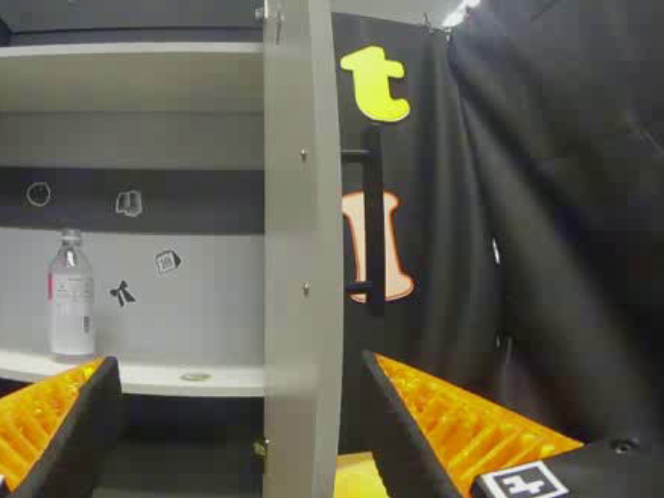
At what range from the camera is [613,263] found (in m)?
0.86

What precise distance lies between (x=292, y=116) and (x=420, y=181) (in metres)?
0.93

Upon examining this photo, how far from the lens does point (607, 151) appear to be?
0.84 meters

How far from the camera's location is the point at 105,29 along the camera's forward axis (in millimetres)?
662

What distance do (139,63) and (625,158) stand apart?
851mm

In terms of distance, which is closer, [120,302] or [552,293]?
[120,302]

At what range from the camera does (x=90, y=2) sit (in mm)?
571

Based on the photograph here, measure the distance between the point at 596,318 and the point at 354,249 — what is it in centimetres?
57.3

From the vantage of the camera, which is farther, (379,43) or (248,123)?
(379,43)

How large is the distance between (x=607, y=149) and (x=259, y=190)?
0.68 metres

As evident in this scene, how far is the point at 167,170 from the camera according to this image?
738mm

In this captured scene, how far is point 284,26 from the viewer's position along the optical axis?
0.37m

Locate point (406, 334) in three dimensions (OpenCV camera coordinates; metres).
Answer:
(0.183, 0.238, 1.163)

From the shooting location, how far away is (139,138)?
2.373ft

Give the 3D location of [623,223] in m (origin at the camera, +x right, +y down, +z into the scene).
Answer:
(0.565, -0.022, 0.826)

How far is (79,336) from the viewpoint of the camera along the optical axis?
0.55 meters

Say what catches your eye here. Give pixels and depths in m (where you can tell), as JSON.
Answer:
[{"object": "dark bar handle", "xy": [374, 213]}, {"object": "bottle", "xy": [72, 298], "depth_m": 0.544}]

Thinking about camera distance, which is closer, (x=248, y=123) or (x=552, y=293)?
(x=248, y=123)
